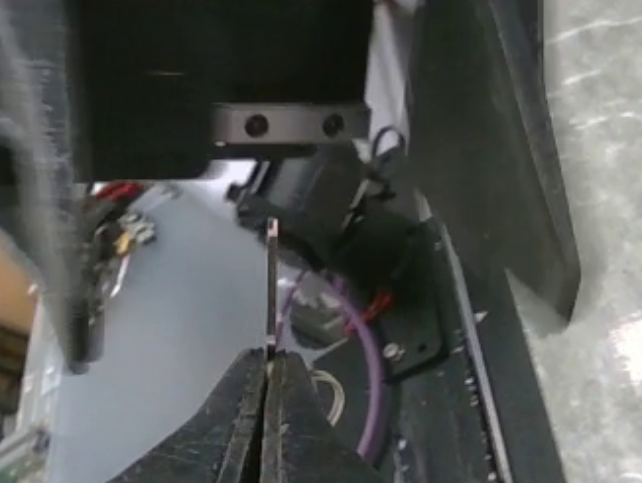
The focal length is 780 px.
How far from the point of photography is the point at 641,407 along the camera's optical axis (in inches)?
16.37

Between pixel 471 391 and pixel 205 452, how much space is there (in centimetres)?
42.0

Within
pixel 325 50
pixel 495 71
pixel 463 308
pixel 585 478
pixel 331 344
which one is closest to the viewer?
pixel 495 71

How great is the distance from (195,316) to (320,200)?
0.289m

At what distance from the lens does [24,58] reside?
118mm

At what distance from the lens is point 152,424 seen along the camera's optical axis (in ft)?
2.317

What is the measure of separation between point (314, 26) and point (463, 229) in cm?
6.0

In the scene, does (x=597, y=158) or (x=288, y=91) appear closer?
(x=288, y=91)

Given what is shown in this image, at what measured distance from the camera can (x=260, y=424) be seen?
0.104 metres

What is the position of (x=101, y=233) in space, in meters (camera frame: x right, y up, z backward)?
(-0.255, 0.009, -0.893)

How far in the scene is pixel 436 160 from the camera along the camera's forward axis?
171mm

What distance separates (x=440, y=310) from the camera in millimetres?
535

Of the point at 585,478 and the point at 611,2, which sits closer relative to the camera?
the point at 585,478

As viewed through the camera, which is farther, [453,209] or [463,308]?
[463,308]

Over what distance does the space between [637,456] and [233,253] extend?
0.431m

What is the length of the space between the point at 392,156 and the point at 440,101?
478mm

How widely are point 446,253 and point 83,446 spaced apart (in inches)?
17.24

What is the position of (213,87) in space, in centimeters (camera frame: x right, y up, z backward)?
(-2.5, 3.5, -17.9)

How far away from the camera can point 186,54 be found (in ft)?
0.567

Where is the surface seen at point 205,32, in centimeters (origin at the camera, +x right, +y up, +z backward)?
(-2.6, 4.6, -17.3)

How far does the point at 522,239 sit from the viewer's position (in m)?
0.141

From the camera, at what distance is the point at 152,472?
8.6cm

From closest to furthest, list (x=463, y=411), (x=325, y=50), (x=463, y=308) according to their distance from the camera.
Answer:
(x=325, y=50)
(x=463, y=411)
(x=463, y=308)
